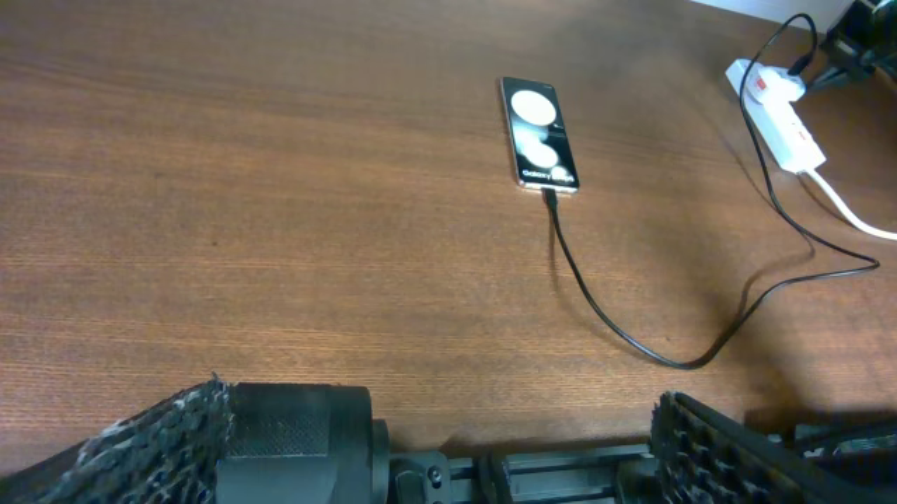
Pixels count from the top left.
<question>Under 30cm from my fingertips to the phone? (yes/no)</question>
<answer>no</answer>
